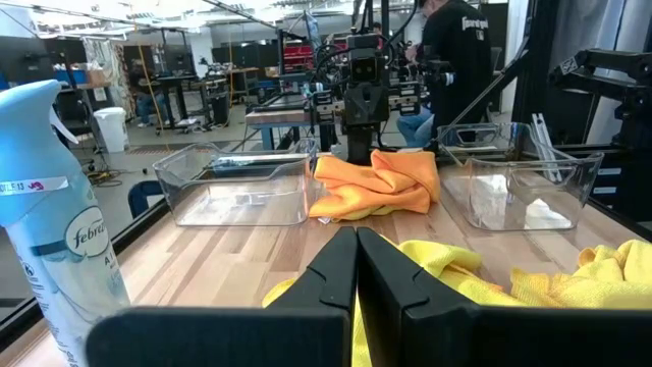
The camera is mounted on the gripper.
(1) Estimate how far from the lens the person located at <458, 51> is. Measure in centimetres. Round it. Return JSON.
Solution: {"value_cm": 160}
(2) Who is nearer to the camera, point <600, 214> or point <442, 104>? Return JSON.
Solution: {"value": "point <600, 214>"}
(3) So is point <472, 227> further from the camera than 80 cm, would you say? Return JSON.
Solution: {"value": false}
